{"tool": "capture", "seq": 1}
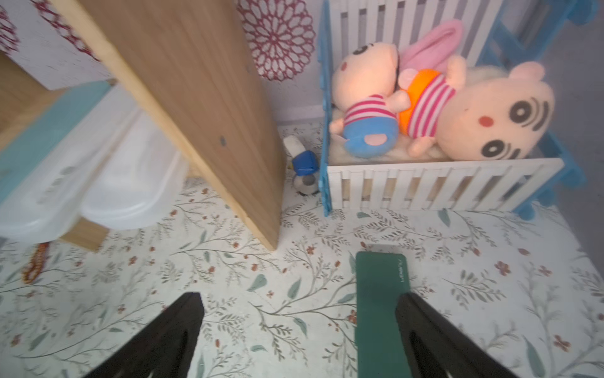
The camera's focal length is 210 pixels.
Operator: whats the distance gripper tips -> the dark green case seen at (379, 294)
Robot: My estimate: 22.6 cm.
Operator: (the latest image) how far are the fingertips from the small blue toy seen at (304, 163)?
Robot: 28.7 cm, roughly.
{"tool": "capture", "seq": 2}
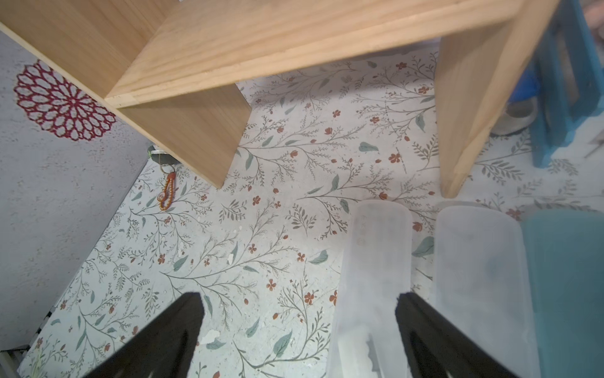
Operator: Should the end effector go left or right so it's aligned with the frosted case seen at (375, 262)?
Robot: My answer: right.
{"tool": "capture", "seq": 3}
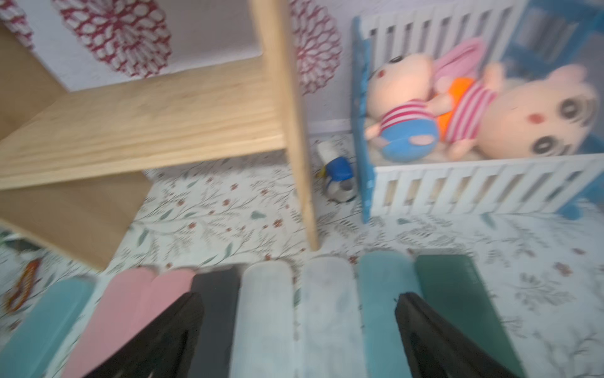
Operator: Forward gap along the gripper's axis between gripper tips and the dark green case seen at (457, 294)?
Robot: 11.2 cm along the approach axis.
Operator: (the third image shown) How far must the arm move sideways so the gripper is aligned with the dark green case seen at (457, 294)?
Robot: For the dark green case seen at (457, 294): 18.9 cm to the right.
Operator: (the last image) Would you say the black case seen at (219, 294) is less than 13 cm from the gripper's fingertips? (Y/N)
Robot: N
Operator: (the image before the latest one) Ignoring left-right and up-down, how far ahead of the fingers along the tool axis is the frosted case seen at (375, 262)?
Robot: That'd be 13.0 cm.
